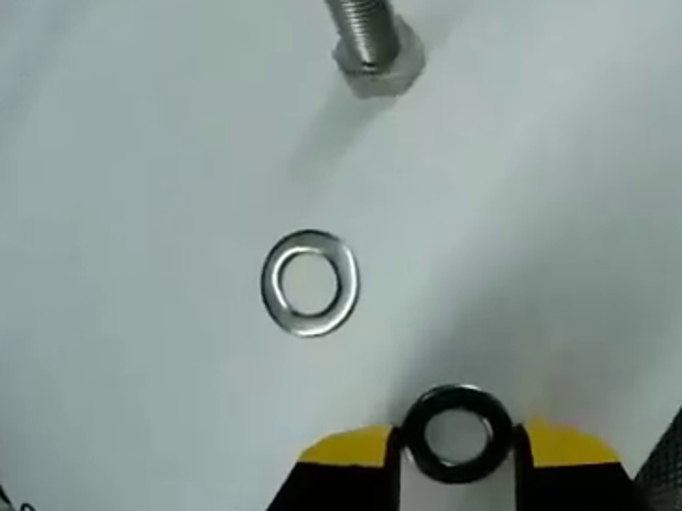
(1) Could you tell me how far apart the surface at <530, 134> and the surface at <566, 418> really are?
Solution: About 4.0 in.
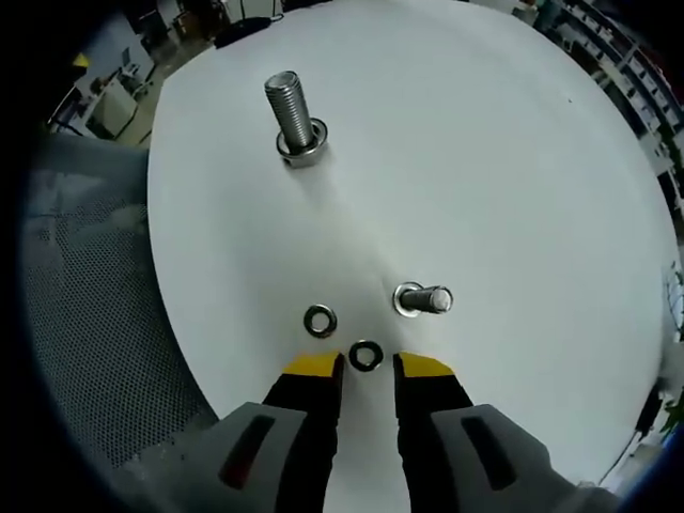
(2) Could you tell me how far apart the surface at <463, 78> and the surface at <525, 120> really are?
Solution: About 3.3 in.
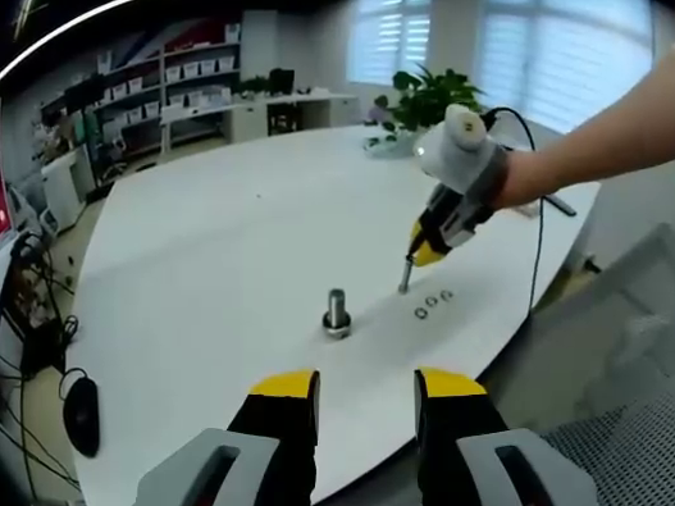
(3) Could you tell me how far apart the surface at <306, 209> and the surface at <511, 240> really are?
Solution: About 18.4 in.
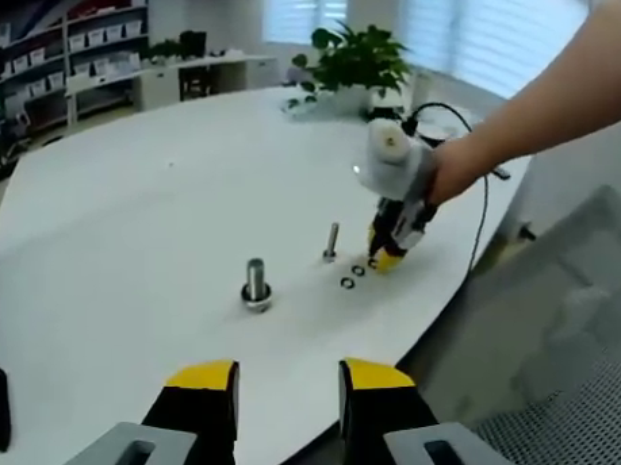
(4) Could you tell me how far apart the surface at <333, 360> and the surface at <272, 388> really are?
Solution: About 2.8 in.
